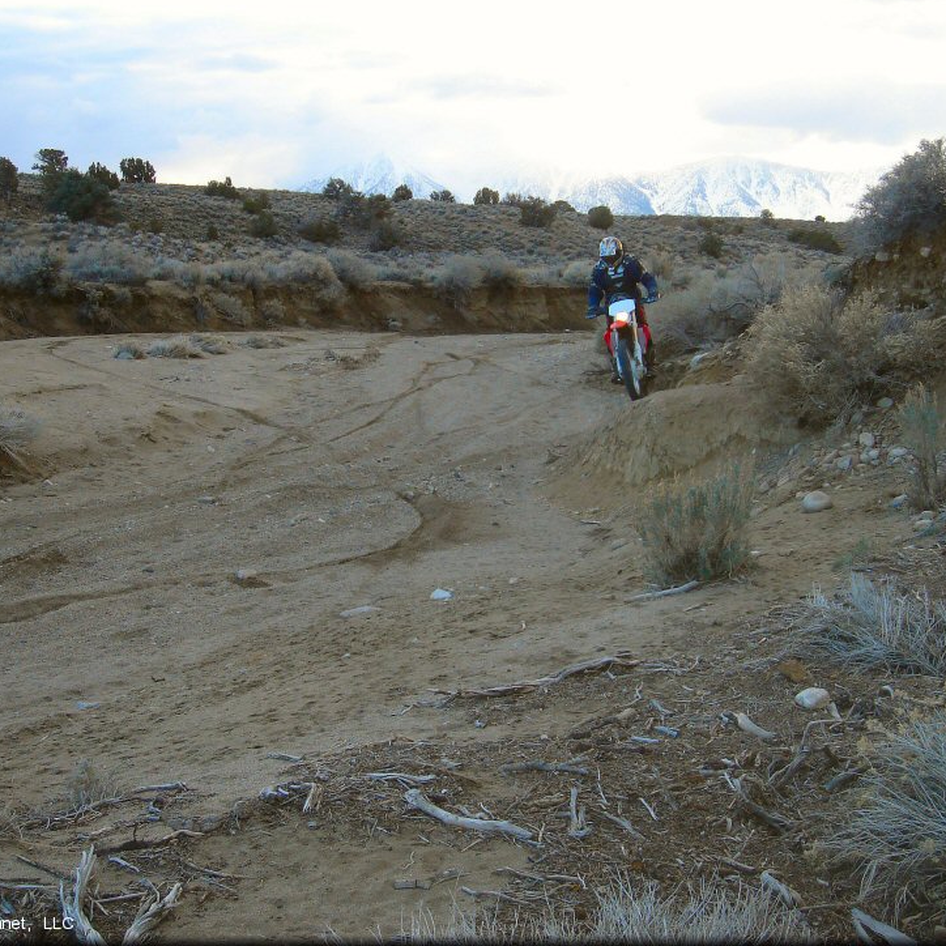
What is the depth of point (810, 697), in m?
3.727
